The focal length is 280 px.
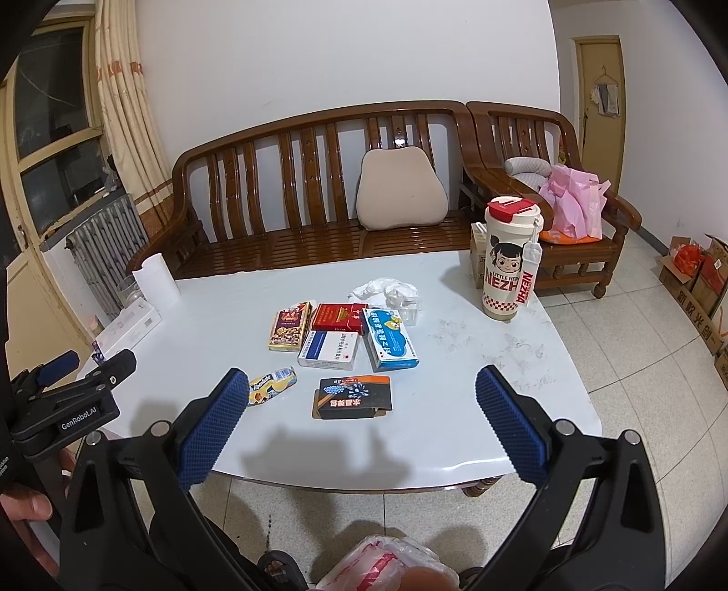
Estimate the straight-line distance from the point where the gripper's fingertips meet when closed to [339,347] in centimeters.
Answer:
29.3

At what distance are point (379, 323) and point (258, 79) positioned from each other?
4.750 feet

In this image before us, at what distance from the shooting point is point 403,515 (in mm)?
587

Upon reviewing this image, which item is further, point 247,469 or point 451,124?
point 451,124

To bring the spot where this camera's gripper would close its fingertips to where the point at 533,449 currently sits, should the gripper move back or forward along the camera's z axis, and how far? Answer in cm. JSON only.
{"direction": "back", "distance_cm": 6.7}

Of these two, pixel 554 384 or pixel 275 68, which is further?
pixel 275 68

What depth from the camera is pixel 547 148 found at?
120.5cm

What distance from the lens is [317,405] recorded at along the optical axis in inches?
13.12

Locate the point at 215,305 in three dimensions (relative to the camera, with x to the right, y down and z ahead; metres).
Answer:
(-0.339, 0.032, 0.577)

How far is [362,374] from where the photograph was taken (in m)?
0.394

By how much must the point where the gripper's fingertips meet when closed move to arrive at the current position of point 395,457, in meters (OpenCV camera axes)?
(0.035, 0.159, 0.160)

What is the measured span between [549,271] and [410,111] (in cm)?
101.3

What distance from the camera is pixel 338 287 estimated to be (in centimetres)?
57.1

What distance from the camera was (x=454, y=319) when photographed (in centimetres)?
45.3

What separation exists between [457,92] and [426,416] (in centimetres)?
150.7

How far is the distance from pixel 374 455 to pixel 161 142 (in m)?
1.905

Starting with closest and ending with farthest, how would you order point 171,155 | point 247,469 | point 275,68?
1. point 247,469
2. point 275,68
3. point 171,155

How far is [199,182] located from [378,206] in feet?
3.597

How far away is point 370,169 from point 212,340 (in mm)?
1034

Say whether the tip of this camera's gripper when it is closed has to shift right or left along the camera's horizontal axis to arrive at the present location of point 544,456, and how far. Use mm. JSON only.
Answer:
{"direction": "right", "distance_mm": 50}

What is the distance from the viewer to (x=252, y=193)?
54.13 inches

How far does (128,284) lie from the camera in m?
0.581

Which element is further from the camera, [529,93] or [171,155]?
[171,155]

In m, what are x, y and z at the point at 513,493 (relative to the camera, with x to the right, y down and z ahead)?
(0.431, 0.584, 0.566)

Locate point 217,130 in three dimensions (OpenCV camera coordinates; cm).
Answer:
(-82.6, -90.7, 122.3)

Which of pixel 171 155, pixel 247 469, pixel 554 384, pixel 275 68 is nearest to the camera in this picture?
pixel 247 469

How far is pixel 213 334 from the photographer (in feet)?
1.638
